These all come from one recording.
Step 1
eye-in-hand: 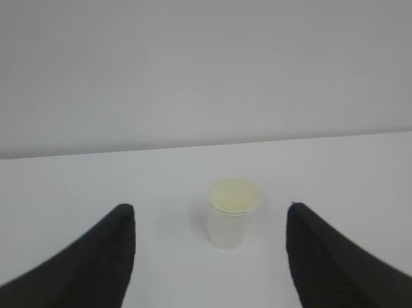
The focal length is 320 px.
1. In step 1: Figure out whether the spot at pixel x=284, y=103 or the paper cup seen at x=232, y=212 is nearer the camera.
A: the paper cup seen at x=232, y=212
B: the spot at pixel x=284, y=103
A
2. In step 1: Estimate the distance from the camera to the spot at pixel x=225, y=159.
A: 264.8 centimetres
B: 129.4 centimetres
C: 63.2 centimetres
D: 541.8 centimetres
C
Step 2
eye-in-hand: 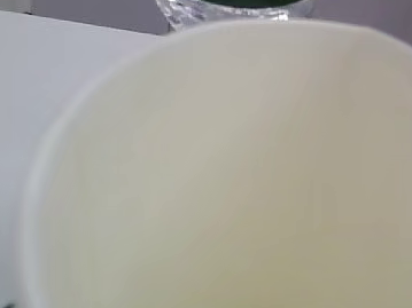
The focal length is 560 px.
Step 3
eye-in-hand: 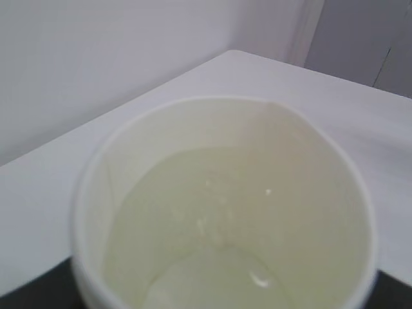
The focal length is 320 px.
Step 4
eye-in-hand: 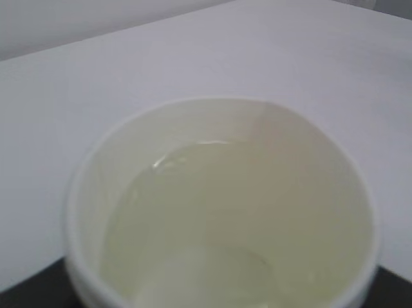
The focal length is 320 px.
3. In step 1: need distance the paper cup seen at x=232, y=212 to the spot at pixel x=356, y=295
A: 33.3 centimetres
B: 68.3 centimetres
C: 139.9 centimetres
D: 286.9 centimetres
A
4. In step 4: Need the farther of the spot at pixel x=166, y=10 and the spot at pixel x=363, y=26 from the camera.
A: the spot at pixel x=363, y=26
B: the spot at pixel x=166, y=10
A
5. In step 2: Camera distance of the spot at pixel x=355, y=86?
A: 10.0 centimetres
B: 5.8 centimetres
A
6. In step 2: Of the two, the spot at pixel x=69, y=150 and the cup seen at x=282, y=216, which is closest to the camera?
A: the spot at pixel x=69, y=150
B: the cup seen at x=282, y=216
A
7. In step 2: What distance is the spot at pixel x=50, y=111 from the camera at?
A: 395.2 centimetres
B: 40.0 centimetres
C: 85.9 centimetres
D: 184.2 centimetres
B
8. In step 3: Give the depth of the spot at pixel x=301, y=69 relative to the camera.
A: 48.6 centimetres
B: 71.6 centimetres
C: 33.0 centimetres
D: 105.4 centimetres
B
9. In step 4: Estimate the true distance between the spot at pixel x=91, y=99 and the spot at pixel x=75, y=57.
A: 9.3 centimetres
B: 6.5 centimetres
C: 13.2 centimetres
A
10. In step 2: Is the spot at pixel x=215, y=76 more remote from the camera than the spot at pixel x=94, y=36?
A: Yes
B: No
B
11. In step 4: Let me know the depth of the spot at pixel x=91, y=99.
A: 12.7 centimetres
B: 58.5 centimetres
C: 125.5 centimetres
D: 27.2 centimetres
D
